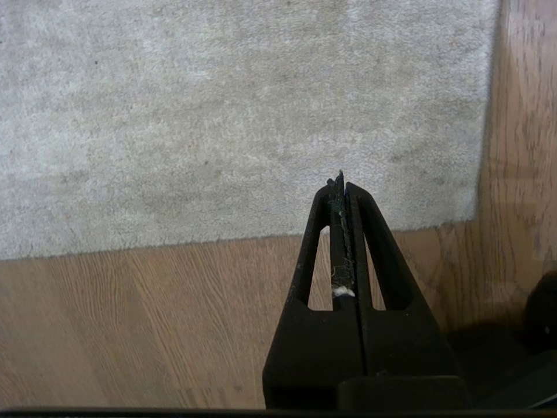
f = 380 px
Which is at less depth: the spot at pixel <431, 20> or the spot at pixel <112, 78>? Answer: Checking the spot at pixel <431, 20> against the spot at pixel <112, 78>, the one with less depth is the spot at pixel <431, 20>.
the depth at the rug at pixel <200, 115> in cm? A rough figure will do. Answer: The rug at pixel <200, 115> appears at a camera distance of 46 cm.
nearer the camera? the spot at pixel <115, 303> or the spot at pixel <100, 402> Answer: The nearer to the camera, of the spot at pixel <115, 303> and the spot at pixel <100, 402>, is the spot at pixel <115, 303>.
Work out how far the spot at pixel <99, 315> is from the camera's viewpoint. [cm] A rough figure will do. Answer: Measured from the camera, the spot at pixel <99, 315> is 61 cm away.
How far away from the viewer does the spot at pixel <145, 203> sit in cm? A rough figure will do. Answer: From the viewpoint of this photo, the spot at pixel <145, 203> is 51 cm away.
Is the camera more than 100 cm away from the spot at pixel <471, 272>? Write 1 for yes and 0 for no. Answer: 0
